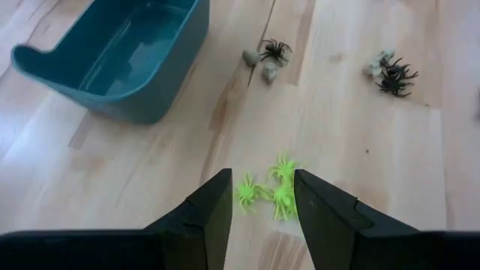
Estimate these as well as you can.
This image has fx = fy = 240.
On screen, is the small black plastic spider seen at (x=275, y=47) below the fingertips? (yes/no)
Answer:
No
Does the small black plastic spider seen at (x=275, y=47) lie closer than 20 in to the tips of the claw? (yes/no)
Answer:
Yes
